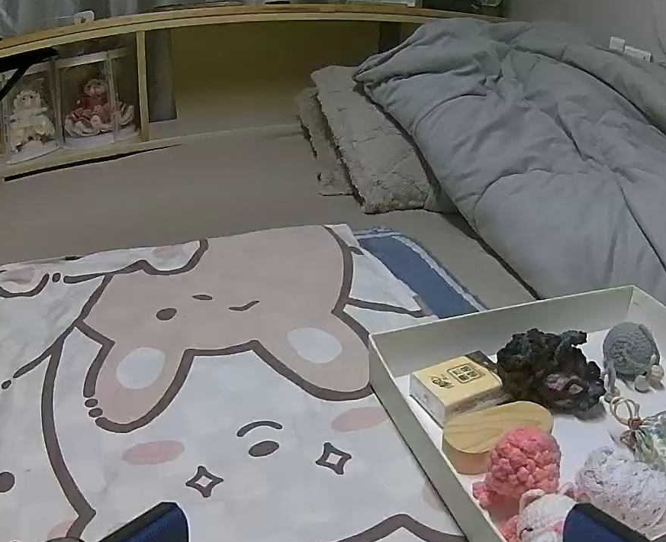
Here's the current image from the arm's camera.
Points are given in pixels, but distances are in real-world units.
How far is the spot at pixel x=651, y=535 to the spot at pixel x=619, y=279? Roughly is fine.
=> Around 35 cm
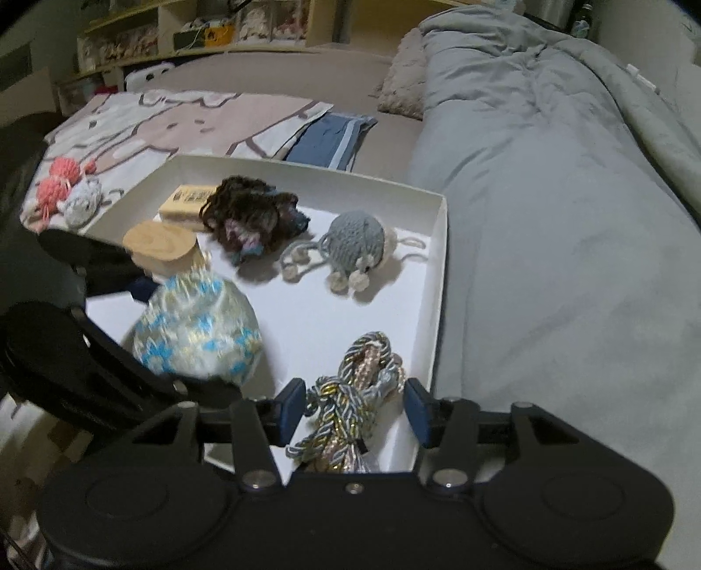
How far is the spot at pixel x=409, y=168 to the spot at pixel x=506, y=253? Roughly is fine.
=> Around 25 cm
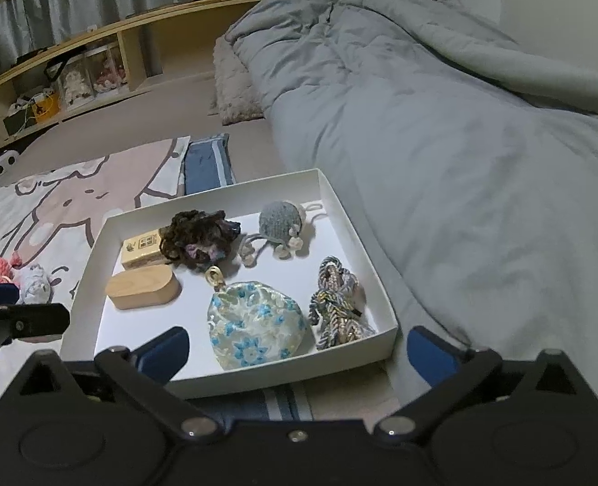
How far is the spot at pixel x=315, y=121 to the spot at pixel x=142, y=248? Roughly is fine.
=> Around 33 cm
